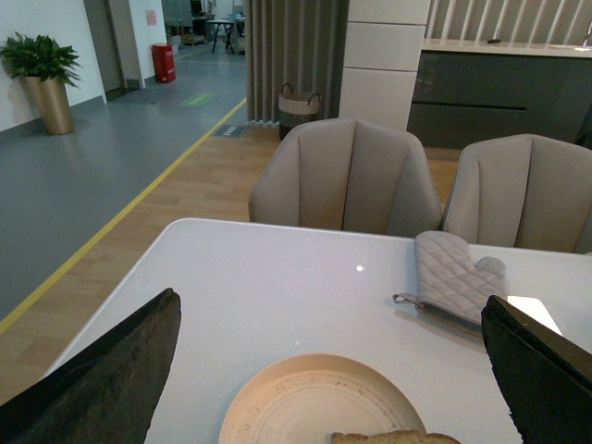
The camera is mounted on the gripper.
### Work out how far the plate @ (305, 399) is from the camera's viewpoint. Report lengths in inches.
Maybe 17.6 in.

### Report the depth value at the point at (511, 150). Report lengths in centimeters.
That's 83.0 cm.

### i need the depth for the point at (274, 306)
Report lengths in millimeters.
Somewhere near 601 mm.

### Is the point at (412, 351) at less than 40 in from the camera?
Yes.

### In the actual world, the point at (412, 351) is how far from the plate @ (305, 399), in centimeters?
~17.2 cm

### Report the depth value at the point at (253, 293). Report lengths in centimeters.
Roughly 62.7 cm.

